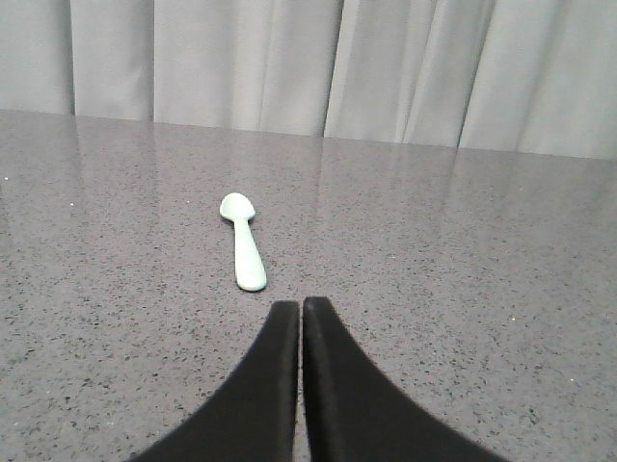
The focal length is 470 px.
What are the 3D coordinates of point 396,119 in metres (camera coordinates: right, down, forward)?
(0.165, -0.152, 0.796)

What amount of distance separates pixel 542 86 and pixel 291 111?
1.364 ft

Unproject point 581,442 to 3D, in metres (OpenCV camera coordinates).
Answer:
(0.146, 0.118, 0.246)

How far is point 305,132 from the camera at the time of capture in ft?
2.574

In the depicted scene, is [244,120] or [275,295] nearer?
[275,295]

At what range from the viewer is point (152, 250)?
385mm

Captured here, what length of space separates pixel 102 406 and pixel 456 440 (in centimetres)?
22.0

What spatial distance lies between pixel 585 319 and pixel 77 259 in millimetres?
378

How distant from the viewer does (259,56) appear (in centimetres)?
74.0

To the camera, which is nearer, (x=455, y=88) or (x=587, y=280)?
(x=587, y=280)

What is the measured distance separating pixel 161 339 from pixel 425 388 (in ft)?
0.511

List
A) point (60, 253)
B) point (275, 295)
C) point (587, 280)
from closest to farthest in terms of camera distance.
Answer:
point (275, 295) < point (60, 253) < point (587, 280)

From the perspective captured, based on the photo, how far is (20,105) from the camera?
743 millimetres

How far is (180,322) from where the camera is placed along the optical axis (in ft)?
0.995

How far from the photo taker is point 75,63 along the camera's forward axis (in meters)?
0.722

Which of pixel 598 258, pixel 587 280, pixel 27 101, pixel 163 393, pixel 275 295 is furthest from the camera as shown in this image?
pixel 27 101

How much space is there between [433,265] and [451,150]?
424mm

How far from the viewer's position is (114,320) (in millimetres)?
300

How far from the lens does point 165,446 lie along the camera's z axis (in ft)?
0.204

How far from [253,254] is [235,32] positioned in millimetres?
475

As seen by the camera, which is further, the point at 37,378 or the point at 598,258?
the point at 598,258

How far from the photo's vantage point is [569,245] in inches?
18.62

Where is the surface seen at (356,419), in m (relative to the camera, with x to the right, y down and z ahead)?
(0.008, 0.030, 0.069)
